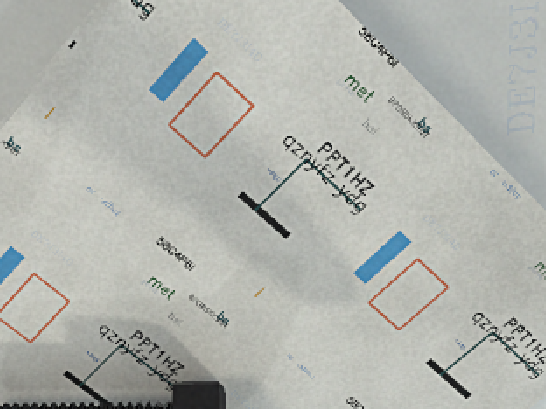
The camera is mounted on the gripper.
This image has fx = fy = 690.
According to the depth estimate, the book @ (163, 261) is 5.3 inches from the camera.
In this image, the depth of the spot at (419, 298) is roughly 5.6 inches.
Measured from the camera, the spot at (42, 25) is 5.9 inches away.
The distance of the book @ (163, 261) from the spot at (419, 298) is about 2.0 inches.
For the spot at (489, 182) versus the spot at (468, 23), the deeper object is the spot at (468, 23).
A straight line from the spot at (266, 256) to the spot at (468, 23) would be 2.8 inches long.
